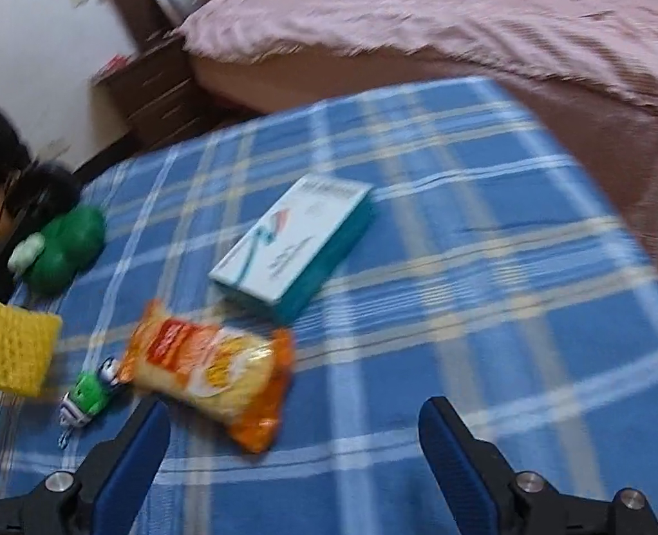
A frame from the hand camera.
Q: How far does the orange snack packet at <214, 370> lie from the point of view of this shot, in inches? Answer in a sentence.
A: The orange snack packet at <214, 370> sits 6.1in from the camera.
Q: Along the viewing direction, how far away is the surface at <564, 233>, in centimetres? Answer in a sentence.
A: The z-distance from the camera to the surface at <564, 233> is 18.4cm.
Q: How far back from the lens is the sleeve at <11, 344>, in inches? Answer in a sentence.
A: Relative to the camera, the sleeve at <11, 344> sits at a depth of 7.0in.
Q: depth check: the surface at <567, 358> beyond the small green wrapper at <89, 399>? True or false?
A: false
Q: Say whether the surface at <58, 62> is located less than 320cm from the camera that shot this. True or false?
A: true
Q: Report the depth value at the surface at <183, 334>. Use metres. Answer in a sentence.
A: Looking through the camera, the surface at <183, 334> is about 0.172m away.
